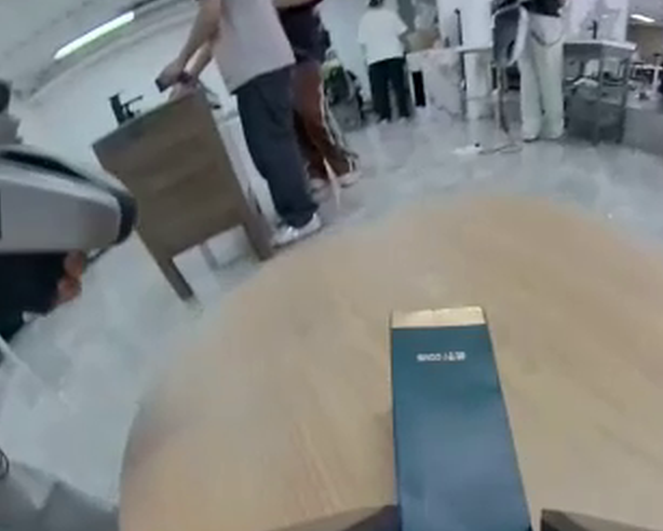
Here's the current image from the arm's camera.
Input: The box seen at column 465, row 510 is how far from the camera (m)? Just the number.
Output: 0.074
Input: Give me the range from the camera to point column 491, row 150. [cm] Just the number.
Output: 210.6
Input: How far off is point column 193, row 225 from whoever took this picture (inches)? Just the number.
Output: 56.2
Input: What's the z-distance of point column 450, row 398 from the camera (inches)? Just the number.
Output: 3.8
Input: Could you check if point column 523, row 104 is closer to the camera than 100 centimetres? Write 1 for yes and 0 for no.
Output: 0
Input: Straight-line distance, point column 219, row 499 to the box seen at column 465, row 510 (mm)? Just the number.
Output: 159
